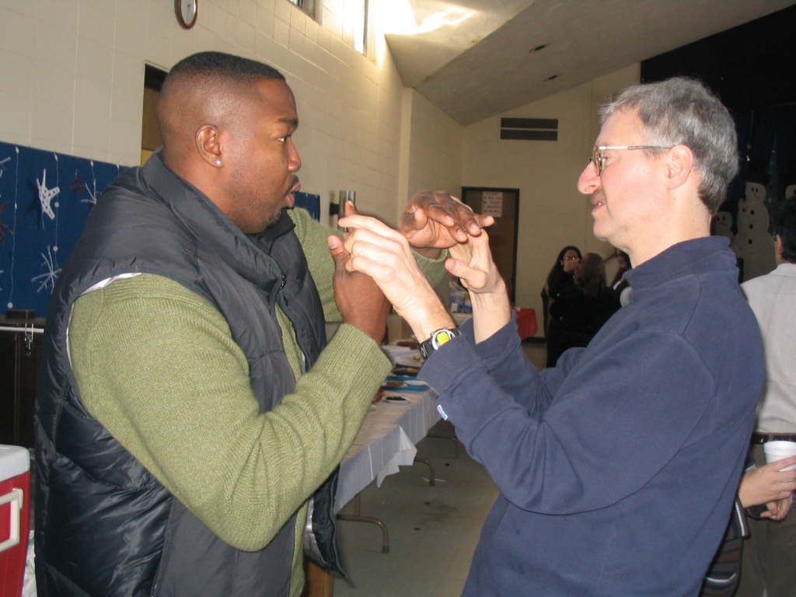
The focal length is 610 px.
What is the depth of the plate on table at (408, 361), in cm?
413.3
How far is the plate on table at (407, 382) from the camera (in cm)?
351.8
